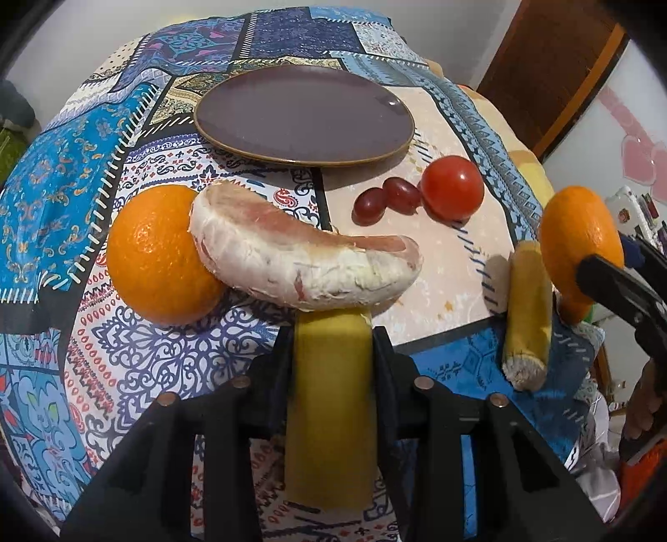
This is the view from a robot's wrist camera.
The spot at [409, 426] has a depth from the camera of 63mm.
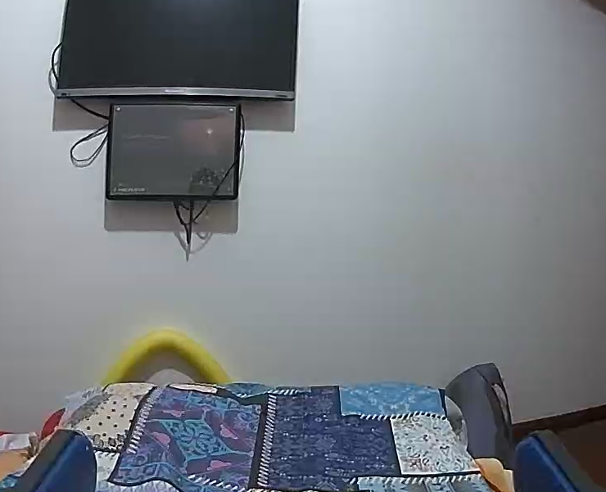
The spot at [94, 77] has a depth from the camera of 1346mm.
